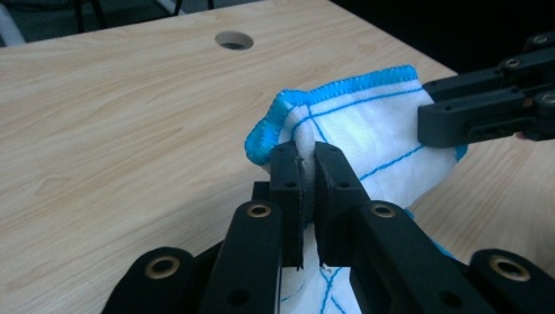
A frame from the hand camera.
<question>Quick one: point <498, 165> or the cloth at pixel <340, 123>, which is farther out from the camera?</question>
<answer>point <498, 165></answer>
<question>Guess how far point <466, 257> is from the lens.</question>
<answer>~8.7 in</answer>
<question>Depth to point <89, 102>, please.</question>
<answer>~10.1 in</answer>
